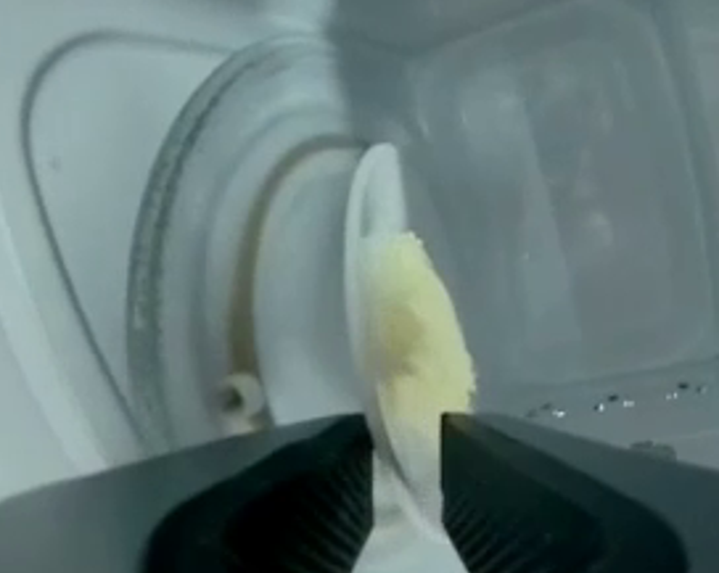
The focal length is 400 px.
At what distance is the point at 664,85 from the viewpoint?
0.591 ft

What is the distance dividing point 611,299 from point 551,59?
170mm

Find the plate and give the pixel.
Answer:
(368, 244)

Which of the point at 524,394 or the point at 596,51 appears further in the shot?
the point at 524,394

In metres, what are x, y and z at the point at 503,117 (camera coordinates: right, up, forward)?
(0.095, 0.112, 0.238)

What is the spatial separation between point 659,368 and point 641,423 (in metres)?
0.059

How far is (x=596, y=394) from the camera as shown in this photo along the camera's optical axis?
255mm

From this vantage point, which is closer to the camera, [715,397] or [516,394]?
[715,397]

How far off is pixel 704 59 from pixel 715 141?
0.048m

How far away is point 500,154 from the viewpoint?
0.816 feet

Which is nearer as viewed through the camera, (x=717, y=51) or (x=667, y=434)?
(x=717, y=51)

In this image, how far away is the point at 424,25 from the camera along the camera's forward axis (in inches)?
8.13

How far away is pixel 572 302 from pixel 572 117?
13.0 cm

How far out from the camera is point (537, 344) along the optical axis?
0.937 ft

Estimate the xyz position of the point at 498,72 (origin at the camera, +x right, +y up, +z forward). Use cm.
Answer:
(9.0, 14.0, 22.7)

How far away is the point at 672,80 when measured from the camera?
175mm

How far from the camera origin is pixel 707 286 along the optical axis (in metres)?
0.210

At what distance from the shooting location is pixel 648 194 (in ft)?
0.694
